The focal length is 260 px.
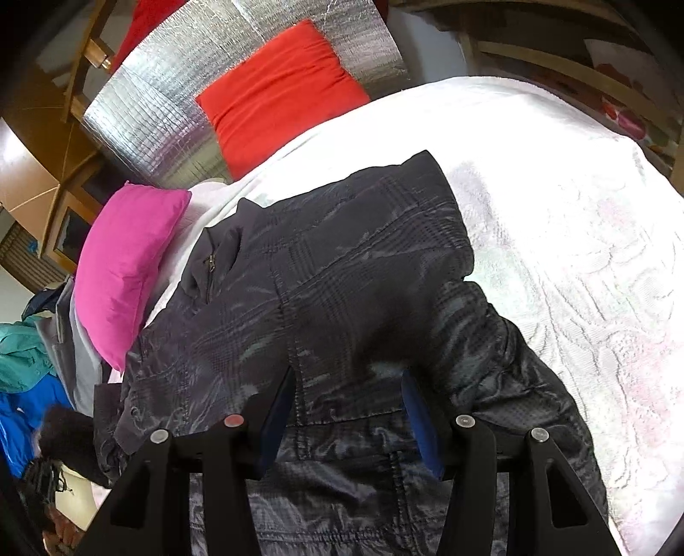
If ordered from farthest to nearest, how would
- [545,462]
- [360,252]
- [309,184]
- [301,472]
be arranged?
[309,184]
[360,252]
[301,472]
[545,462]

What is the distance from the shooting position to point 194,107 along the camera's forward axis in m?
0.560

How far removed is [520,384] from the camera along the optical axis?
10.7 centimetres

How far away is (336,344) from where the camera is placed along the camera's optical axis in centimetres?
16.1

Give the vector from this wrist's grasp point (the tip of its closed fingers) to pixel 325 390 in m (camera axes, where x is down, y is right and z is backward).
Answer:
(0.017, -0.014, -0.022)

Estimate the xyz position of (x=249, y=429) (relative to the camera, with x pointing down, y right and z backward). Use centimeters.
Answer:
(4.1, -3.1, -7.2)

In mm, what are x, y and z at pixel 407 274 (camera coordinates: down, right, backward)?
(-15, 36, -151)

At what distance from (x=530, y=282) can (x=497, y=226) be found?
0.186 feet

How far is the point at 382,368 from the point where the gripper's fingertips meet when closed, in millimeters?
22

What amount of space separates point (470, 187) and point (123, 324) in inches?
23.01

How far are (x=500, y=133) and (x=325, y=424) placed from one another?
34.8 centimetres

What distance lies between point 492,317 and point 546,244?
0.100 meters

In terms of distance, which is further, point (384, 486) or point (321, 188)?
point (321, 188)

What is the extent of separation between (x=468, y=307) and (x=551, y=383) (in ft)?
0.206

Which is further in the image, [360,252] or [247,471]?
[360,252]

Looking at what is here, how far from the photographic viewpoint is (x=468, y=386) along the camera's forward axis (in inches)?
4.52

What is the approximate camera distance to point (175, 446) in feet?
0.200

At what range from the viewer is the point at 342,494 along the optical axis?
12.4 cm

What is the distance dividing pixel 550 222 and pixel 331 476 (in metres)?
0.244

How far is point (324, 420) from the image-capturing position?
0.144 metres

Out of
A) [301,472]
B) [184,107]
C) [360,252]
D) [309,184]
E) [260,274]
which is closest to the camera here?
[301,472]

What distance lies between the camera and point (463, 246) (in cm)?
13.2

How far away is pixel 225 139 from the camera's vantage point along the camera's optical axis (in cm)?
55.3

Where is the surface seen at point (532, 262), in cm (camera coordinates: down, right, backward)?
(-2.8, 13.5, -15.5)

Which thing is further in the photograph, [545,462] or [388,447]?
[388,447]

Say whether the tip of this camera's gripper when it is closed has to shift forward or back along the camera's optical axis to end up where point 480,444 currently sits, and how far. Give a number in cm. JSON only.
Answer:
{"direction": "back", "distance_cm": 6.9}

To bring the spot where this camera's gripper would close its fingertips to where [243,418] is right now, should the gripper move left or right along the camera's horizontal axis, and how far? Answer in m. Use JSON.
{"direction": "left", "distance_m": 0.035}
